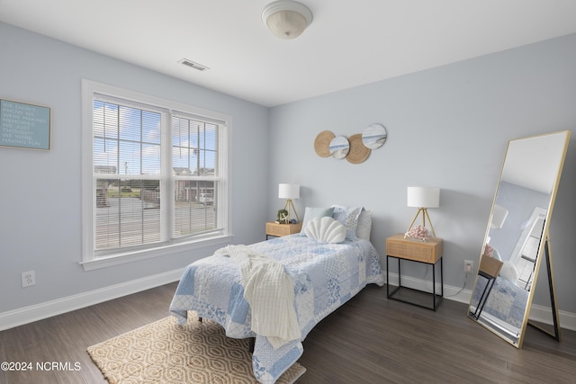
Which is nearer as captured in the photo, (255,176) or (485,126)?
(485,126)

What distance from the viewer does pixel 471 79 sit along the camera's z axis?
282 centimetres

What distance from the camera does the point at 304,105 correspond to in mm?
4195

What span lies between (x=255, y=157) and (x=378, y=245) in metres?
2.36

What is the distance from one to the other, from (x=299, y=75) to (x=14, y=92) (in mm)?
2742

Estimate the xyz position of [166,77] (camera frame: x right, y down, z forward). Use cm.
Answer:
(-151, -141, 330)

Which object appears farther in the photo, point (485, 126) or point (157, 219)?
point (157, 219)

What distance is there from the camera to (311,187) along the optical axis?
413cm

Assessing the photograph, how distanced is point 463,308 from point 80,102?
14.5 ft

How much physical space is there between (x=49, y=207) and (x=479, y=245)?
14.1 ft

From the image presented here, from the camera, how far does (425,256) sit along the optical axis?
2.72 metres

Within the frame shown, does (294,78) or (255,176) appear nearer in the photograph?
(294,78)

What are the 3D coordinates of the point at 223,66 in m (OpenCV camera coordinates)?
(-0.73, -1.43, 3.03)

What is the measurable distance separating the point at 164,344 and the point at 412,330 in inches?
81.1

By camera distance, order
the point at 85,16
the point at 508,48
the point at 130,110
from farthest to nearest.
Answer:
the point at 130,110 → the point at 508,48 → the point at 85,16

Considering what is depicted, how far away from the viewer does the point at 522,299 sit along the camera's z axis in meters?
2.14

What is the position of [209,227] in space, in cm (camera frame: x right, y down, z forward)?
(-117, 53, 395)

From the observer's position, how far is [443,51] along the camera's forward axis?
2.67m

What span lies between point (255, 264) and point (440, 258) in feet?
7.12

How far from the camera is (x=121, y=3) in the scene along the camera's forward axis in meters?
1.97

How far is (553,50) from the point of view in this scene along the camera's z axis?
2428 millimetres

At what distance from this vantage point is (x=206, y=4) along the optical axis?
6.50 feet

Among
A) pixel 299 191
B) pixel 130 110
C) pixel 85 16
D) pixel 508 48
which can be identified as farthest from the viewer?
pixel 299 191
